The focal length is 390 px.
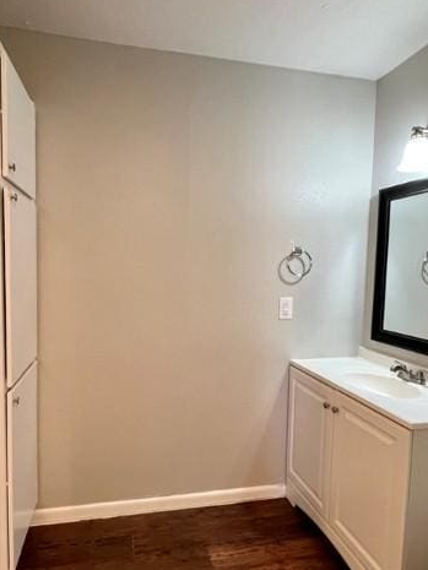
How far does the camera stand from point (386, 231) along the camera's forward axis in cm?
216

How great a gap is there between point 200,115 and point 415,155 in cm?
106

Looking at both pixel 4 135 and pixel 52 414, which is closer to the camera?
pixel 4 135

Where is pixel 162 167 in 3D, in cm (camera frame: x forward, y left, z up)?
(201, 27, 60)

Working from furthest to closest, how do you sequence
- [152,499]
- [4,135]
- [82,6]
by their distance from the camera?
[152,499] > [82,6] > [4,135]

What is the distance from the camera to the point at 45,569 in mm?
1616

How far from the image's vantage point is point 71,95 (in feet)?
6.18

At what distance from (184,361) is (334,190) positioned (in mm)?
1285

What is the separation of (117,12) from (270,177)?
1045mm

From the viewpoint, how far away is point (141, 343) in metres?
2.02

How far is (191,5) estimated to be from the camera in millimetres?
1666

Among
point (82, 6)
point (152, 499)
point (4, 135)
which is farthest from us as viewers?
point (152, 499)

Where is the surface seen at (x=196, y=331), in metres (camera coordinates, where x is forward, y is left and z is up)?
(2.09, 0.10, -0.26)

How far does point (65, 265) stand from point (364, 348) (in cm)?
174

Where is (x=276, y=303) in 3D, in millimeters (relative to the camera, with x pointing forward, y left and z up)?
(2201, -344, -111)

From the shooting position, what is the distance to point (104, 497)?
1.99 meters

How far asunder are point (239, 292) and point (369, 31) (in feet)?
4.46

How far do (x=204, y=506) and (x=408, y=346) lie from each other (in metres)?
1.40

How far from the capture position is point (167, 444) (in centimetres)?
207

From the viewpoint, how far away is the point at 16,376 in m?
1.44

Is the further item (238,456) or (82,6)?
(238,456)

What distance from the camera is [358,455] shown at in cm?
161
